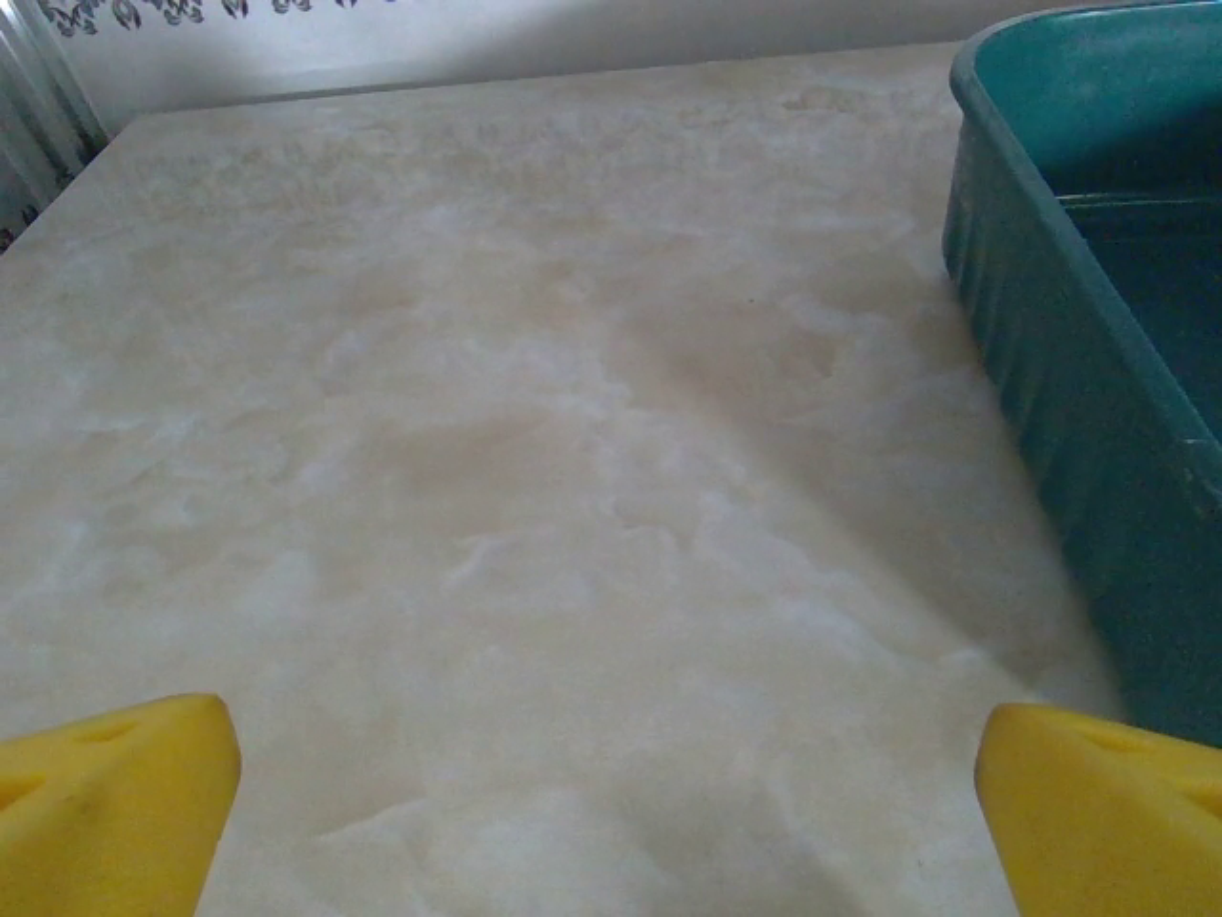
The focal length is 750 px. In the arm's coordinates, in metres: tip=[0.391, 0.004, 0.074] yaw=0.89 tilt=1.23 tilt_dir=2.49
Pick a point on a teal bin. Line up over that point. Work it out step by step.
Teal bin: at (1072, 383)
Where the gripper would land: (623, 883)
Gap right in the picture ≈ 0.094 m
Gap up in the picture ≈ 0.078 m
Picture right, in the arm's axes = (cos(yaw), sin(yaw)) = (cos(0.89), sin(0.89)) = (0.629, 0.777)
Picture up, in the arm's axes = (-sin(yaw), cos(yaw)) = (-0.777, 0.629)
Move = gap right × picture right + gap up × picture up = 0.094 × (0.629, 0.777) + 0.078 × (-0.777, 0.629) = (-0.001, 0.122) m
Target = tip + move = (0.391, 0.004) + (-0.001, 0.122) = (0.390, 0.126) m
Distance to move = √((-0.001)² + 0.122²) = 0.122 m
Lined up before the move (within 0.02 m)? 0.122 ≥ 0.02, so no
